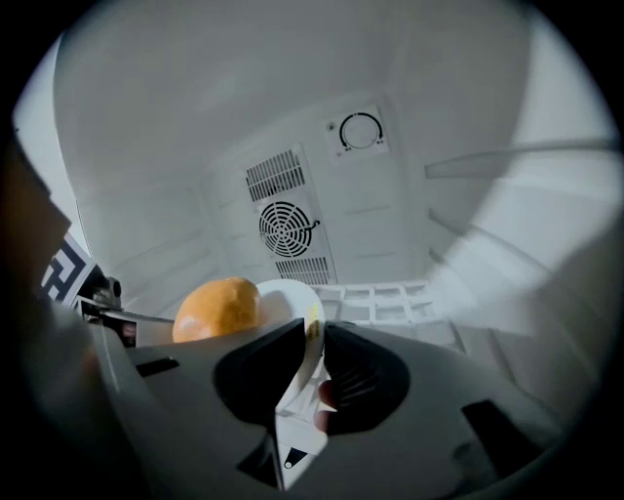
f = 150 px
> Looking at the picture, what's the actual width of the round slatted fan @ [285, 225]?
76 millimeters.
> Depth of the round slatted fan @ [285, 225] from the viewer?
188 millimeters.
